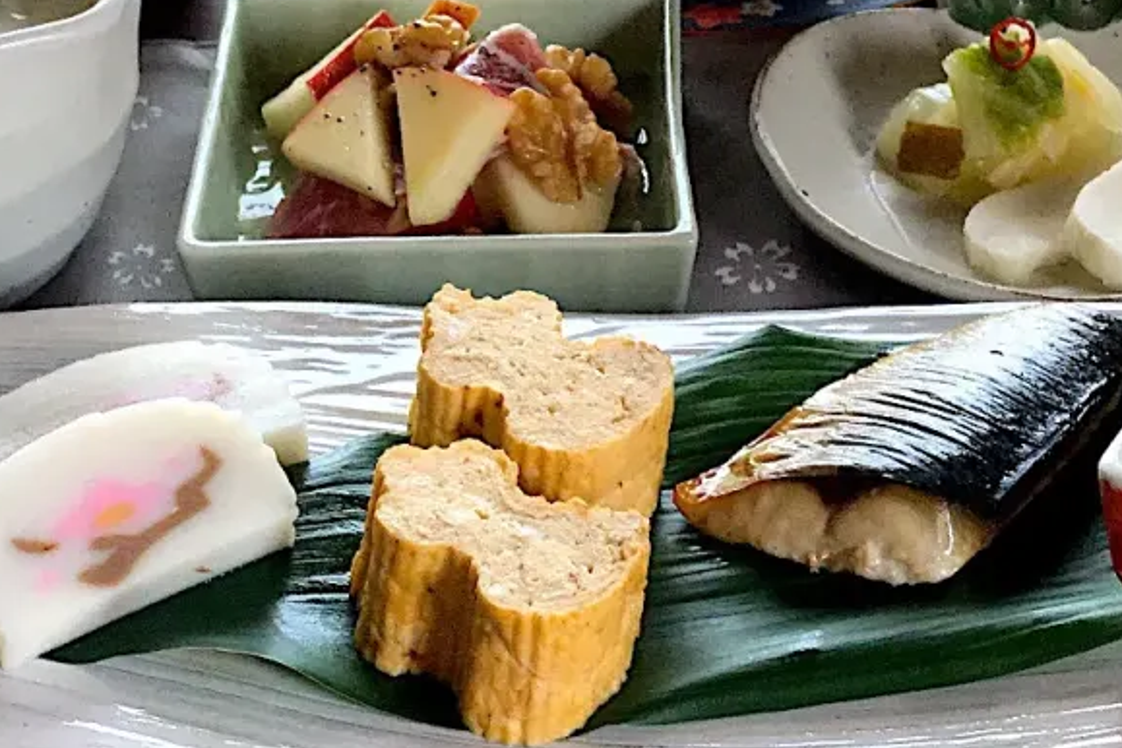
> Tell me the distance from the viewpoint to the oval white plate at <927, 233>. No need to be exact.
about 68 centimetres
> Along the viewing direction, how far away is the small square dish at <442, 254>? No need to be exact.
about 65 centimetres
